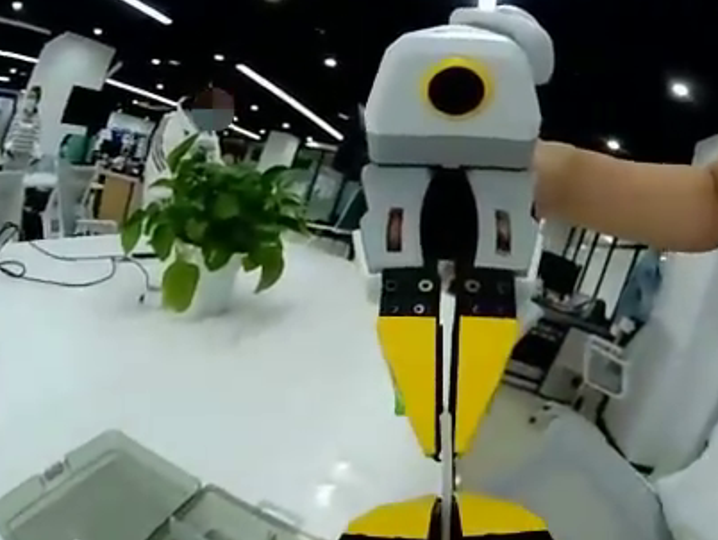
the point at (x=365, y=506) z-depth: 309mm
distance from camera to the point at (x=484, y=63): 126mm
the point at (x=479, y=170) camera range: 167mm
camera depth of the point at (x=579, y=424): 267mm
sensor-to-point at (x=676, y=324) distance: 1707mm
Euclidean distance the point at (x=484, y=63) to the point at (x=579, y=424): 296mm
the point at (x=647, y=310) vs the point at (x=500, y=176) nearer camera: the point at (x=500, y=176)
